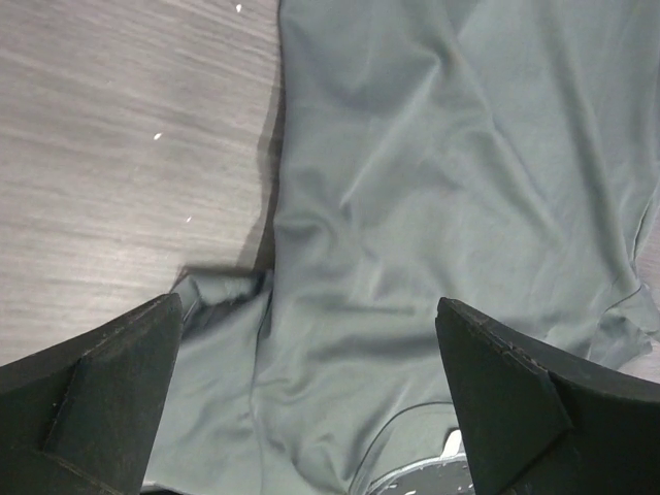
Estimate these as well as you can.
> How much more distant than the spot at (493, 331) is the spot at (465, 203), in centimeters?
21.8
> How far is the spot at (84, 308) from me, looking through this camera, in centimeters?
22.5
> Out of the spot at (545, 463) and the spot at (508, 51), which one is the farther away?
spot at (508, 51)
